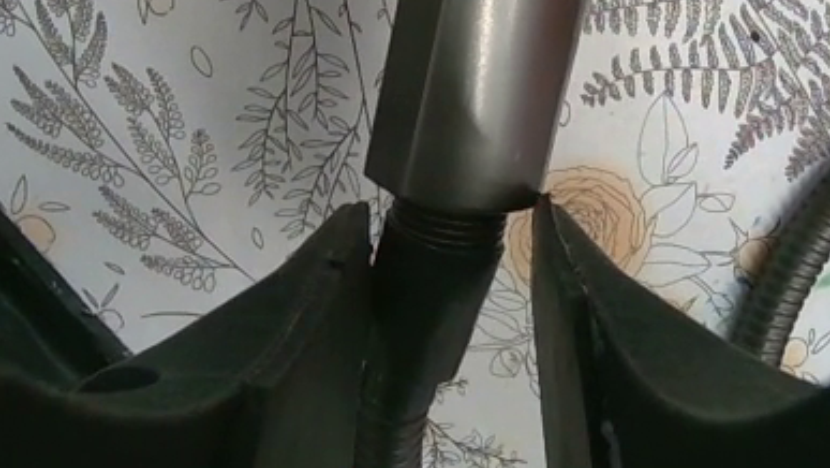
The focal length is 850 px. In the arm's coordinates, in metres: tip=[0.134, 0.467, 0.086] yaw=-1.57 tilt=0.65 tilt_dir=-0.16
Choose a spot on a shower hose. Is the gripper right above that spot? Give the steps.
Shower hose: at (427, 314)
Going straight down, the gripper lands at: (451, 223)
Error right in the picture: about -0.005 m
Error up in the picture: about -0.013 m
Picture right, in the arm's axes = (cos(yaw), sin(yaw)) = (cos(-1.57), sin(-1.57)) = (0.001, -1.000)
Picture up, in the arm's axes = (-sin(yaw), cos(yaw)) = (1.000, 0.001)
Move = error right * picture right + error up * picture up = -0.005 * (0.001, -1.000) + (-0.013) * (1.000, 0.001) = (-0.013, 0.005) m
Goal = tip + move = (0.134, 0.467) + (-0.013, 0.005) = (0.121, 0.472) m
Length of the move = sqrt((-0.013)^2 + 0.005^2) = 0.014 m
Lined up (within 0.02 m)? 0.014 < 0.02, so yes
